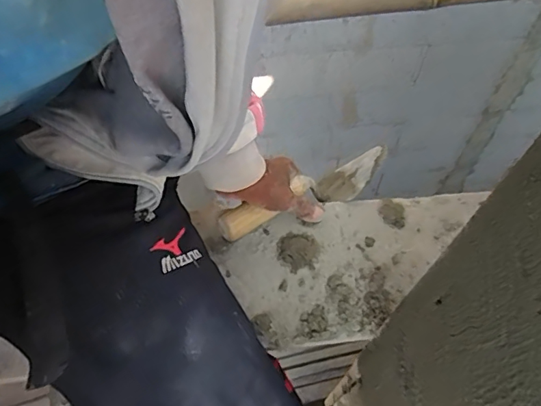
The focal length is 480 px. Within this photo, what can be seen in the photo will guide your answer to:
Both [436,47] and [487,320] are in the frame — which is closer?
[487,320]

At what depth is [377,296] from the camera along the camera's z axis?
57.0 centimetres

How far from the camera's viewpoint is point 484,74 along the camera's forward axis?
1696 mm

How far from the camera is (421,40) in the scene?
4.988 ft

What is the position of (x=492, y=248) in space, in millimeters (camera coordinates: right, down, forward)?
(124, 26, 260)

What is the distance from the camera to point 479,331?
0.961 feet

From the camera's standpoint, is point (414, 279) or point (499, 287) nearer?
point (499, 287)

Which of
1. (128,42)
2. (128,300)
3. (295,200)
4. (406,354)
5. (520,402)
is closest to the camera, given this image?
(128,42)

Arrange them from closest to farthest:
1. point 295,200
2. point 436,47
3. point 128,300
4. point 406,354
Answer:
point 128,300, point 406,354, point 295,200, point 436,47

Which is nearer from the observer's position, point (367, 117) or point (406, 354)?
point (406, 354)

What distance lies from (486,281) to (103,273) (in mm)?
280

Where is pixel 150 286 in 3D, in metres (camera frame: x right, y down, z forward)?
(-0.102, 0.071, 0.421)

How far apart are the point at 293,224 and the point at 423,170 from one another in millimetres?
1718

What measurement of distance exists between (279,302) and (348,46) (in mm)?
1150

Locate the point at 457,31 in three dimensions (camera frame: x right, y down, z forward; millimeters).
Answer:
(592, -544, 1484)

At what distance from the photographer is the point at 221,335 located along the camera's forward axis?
0.453 metres

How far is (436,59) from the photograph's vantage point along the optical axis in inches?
64.34

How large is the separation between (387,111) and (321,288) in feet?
4.708

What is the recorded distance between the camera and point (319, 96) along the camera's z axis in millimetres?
1700

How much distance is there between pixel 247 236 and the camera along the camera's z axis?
23.67 inches

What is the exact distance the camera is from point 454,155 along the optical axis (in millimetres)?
2157

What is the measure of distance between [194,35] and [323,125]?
1.660m

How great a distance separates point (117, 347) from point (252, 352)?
0.150m
